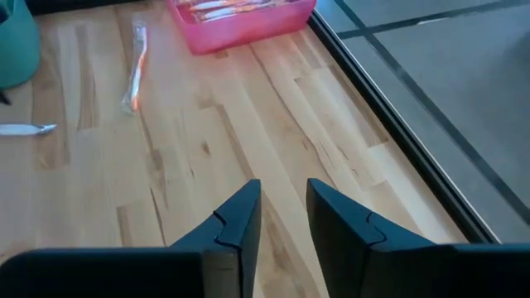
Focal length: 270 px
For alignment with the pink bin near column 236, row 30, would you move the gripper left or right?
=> left
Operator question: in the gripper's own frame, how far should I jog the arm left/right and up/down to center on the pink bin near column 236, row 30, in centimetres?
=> 5.8 to the left, 8.0 up
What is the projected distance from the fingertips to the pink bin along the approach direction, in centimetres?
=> 40.3
